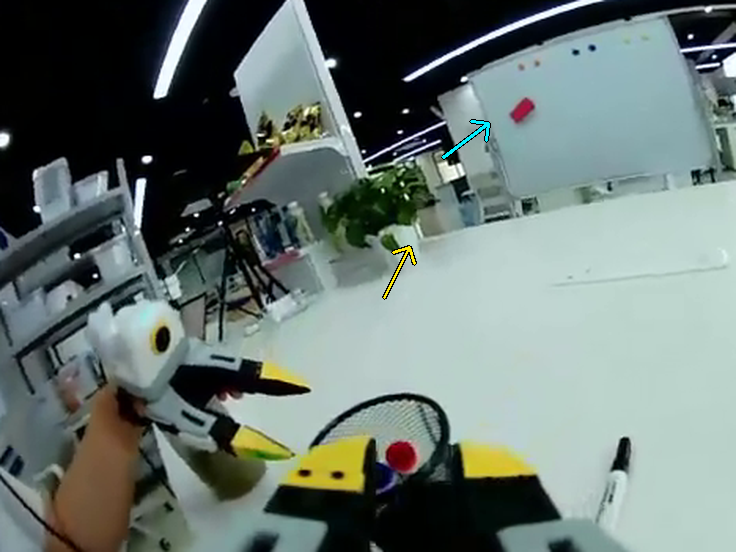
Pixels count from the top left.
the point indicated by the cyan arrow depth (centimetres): 121.0
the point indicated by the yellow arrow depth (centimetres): 102.4
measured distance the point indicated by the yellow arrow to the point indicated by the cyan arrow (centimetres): 68.4
